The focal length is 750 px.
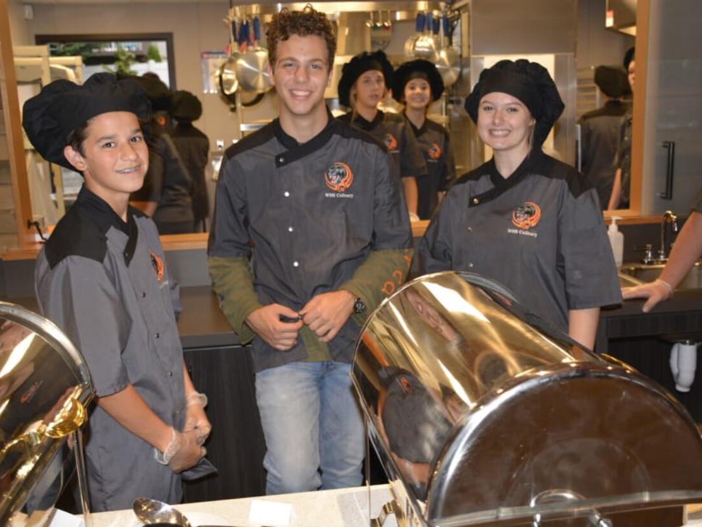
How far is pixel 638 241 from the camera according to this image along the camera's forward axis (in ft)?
9.44

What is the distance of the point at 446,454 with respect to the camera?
27.1 inches

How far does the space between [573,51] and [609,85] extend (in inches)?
14.6

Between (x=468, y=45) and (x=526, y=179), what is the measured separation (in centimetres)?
302

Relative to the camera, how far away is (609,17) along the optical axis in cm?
383

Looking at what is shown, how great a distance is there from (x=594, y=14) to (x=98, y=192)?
19.8 ft

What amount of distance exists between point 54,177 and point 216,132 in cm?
287

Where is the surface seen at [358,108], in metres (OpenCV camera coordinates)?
(0.04, -0.81, 3.94)

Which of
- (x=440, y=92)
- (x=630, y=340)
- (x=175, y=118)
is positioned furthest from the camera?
(x=175, y=118)

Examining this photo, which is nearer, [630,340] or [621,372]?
[621,372]

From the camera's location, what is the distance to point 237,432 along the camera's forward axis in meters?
2.30

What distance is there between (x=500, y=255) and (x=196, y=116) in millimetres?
3811

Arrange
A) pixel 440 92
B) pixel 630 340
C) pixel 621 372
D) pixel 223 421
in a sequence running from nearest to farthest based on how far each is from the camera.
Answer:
pixel 621 372 < pixel 223 421 < pixel 630 340 < pixel 440 92

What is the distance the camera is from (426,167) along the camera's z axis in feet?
13.5

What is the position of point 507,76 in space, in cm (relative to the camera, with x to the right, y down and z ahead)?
(35, -42, 166)

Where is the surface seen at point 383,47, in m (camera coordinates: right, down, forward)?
(0.21, -1.44, 4.97)

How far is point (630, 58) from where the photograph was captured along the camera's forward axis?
4.13 m

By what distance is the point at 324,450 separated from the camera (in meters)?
1.87

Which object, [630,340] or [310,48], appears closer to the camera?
[310,48]

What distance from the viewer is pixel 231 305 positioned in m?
1.82

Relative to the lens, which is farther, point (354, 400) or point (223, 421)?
point (223, 421)

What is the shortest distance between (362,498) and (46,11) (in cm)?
698

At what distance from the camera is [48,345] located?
923mm
